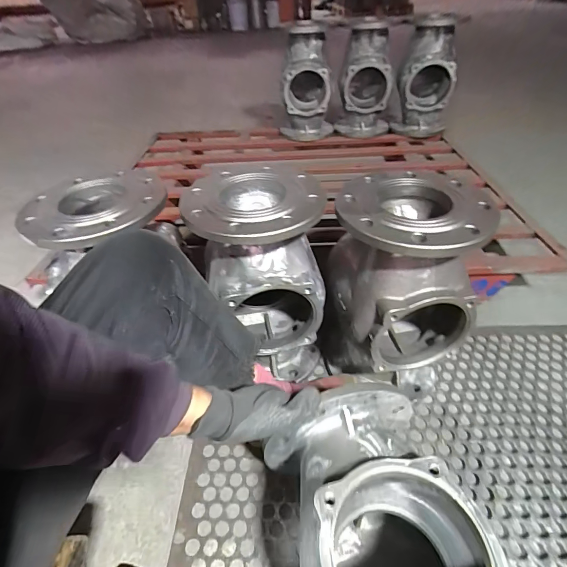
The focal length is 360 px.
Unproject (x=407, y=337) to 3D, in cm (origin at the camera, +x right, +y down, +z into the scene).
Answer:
(22.8, 9.9, 65.9)

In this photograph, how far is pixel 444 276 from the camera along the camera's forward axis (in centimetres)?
49.3

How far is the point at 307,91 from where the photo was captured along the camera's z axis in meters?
1.447

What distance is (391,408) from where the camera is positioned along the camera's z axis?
1.594 feet

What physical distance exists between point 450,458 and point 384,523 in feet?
0.544

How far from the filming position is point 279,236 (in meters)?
0.464

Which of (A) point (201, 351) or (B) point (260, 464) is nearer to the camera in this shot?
(A) point (201, 351)

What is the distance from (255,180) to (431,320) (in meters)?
0.392

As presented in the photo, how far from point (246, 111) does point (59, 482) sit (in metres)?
2.724

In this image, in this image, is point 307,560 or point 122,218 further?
point 122,218

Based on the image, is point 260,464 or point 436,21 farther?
point 436,21

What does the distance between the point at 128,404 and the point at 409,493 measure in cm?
35.6

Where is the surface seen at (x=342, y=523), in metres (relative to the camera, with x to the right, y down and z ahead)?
(0.072, 0.292, 0.435)

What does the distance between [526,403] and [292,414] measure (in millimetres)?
514

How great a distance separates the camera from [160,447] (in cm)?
61.7

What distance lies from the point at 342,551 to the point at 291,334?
0.323 metres

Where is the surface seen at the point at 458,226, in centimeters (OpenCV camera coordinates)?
(21.9, -7.2, 44.8)

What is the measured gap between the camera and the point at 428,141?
1.381 meters

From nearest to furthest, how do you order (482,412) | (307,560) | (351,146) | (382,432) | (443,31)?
(307,560) < (382,432) < (482,412) < (443,31) < (351,146)

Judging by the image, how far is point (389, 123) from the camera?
56.59 inches

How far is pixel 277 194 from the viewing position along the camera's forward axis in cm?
57.1

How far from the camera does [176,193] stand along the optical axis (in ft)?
3.818

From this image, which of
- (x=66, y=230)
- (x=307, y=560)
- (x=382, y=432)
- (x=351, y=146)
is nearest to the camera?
(x=307, y=560)
